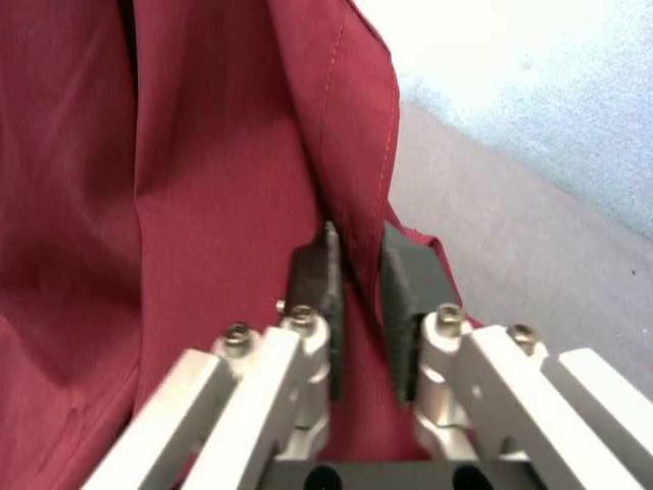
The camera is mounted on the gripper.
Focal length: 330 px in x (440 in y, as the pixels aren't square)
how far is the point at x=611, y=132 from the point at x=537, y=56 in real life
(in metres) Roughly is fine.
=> Roughly 0.09 m.
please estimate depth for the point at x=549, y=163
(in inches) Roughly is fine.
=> Roughly 15 in.
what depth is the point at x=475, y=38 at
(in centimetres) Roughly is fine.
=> Roughly 39 cm.
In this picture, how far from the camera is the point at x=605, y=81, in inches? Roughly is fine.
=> Roughly 13 in.
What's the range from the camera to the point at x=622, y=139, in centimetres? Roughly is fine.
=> Roughly 33 cm.
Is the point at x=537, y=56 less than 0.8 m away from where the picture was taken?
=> Yes.
